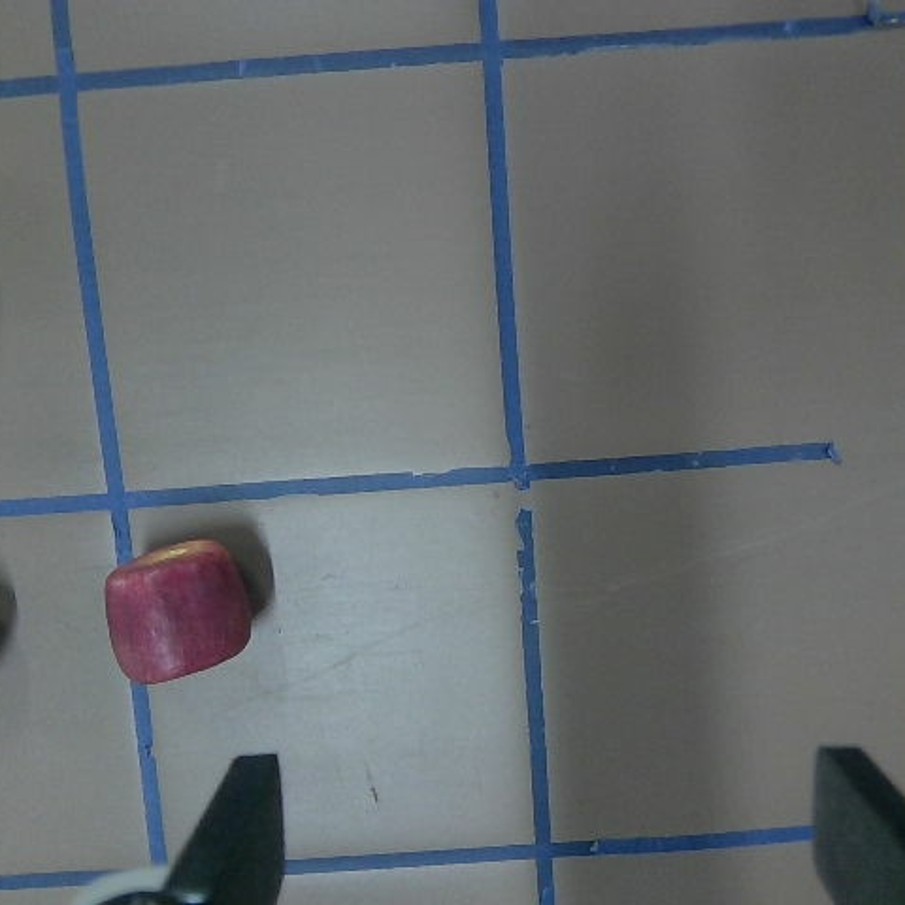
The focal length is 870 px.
how far the red apple near (x=178, y=608) from gripper fingers
Measure in mm.

Estimated at 344 millimeters.

